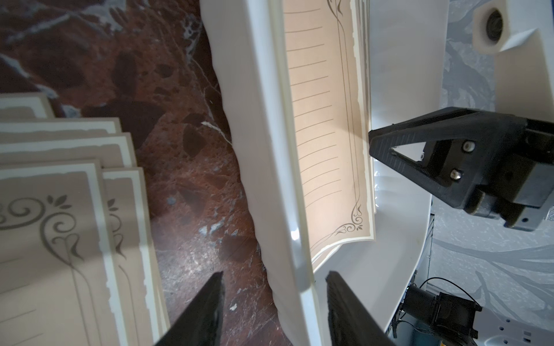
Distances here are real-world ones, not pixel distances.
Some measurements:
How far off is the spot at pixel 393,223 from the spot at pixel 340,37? 24.4cm
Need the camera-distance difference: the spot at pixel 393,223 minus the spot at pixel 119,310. Around 18.3cm deeper.
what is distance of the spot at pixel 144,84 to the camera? 10.1cm.
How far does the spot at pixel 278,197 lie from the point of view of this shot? It's 7.9cm away.
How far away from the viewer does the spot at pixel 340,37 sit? The camera is 18.5cm from the spot at pixel 340,37.
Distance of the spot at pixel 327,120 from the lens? Estimated at 18.8cm.
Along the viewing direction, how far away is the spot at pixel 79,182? The depth is 8.8cm.
